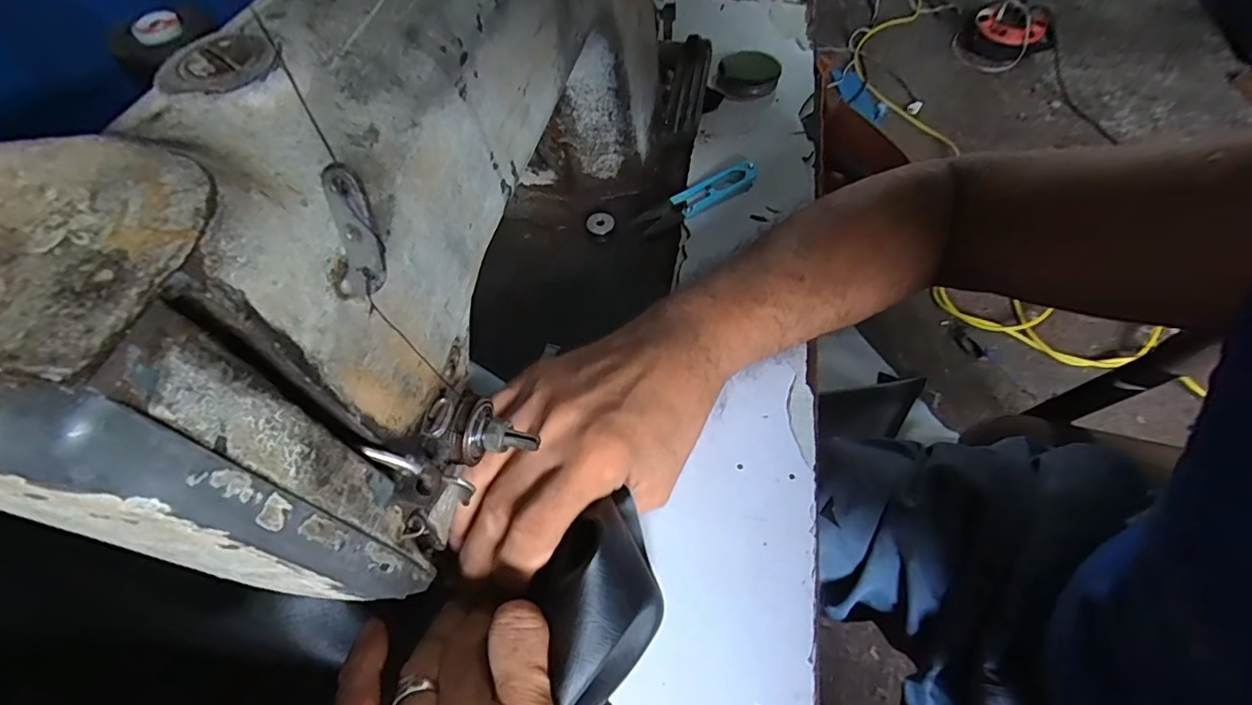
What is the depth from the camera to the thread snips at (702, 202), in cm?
40.2
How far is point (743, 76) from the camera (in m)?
0.467
